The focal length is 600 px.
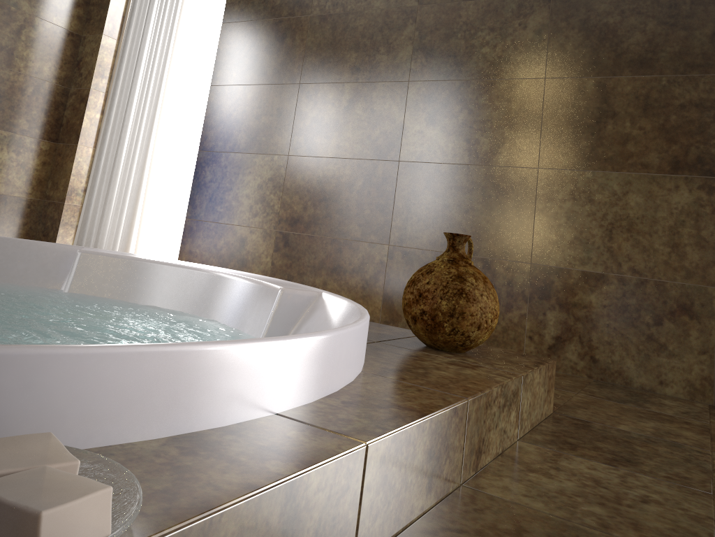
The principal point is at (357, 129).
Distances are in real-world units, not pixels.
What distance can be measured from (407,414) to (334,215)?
1.90 metres

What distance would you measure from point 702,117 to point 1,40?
355 centimetres

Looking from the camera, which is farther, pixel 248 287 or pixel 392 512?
pixel 248 287

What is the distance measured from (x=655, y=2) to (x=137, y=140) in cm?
264

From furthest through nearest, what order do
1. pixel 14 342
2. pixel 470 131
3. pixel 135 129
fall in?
pixel 135 129 → pixel 470 131 → pixel 14 342

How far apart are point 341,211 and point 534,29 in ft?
3.68

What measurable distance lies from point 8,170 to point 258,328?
2.70m

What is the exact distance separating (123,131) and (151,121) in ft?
0.72

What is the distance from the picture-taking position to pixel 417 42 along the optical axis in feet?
8.81

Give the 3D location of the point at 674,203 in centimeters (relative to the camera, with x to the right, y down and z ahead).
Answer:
(107, 25, 205)

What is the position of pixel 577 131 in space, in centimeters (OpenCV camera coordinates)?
(82, 1, 226)

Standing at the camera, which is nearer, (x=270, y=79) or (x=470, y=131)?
(x=470, y=131)

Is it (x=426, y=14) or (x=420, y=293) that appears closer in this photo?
(x=420, y=293)

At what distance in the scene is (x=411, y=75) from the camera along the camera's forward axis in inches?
105

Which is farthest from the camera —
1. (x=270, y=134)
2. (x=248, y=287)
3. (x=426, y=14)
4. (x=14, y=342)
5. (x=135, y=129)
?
(x=135, y=129)

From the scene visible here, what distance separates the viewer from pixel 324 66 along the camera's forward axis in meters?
2.90

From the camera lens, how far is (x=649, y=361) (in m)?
1.97

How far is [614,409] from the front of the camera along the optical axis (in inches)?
63.3

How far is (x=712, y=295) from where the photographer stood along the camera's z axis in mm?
1933

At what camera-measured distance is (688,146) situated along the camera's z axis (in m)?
2.06

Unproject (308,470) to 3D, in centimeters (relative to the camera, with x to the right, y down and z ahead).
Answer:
(-4, 32, 56)

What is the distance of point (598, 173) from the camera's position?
2.19 m

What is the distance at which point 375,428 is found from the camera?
71cm
